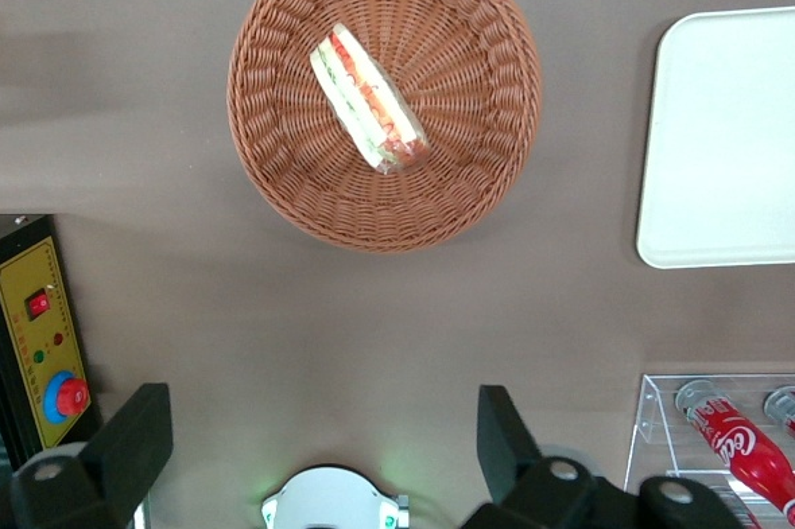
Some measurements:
Where's the basket at (425, 10) relative to the claw, left or right?
Answer:
right
How far is the basket at (425, 10) from where the picture was taken? (Unit: inches)
Answer:
19.6
What vertical correction in the tool frame aligns the tool tip with the basket at (425, 10)? (Unit: inches) Positive means down.
Answer:
-7.8
